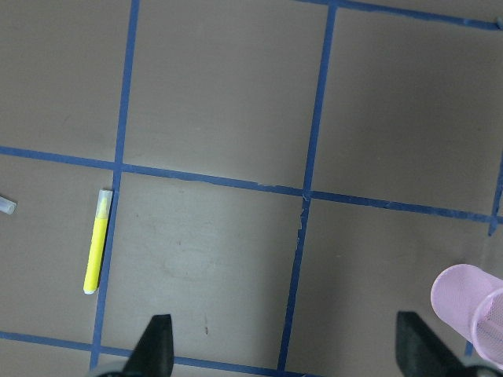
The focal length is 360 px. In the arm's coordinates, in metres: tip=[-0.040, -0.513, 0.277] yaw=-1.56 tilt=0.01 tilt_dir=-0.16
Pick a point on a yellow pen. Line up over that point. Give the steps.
Yellow pen: at (105, 195)
Spot straight below the gripper: (263, 215)
Offset right in the image ≈ -0.189 m
Offset up in the image ≈ 0.028 m
Image right, in the arm's axes = (cos(yaw), sin(yaw)) = (cos(-1.56), sin(-1.56)) = (0.011, -1.000)
Image up, in the arm's axes = (-sin(yaw), cos(yaw)) = (1.000, 0.011)
Move = offset right · image right + offset up · image up = -0.189 · (0.011, -1.000) + 0.028 · (1.000, 0.011) = (0.026, 0.189) m
Goal = tip + move = (-0.040, -0.513) + (0.026, 0.189) = (-0.014, -0.324) m
Distance to move = √(0.026² + 0.189²) = 0.191 m
Lined up before moving (within 0.02 m)? 0.191 ≥ 0.02, so no
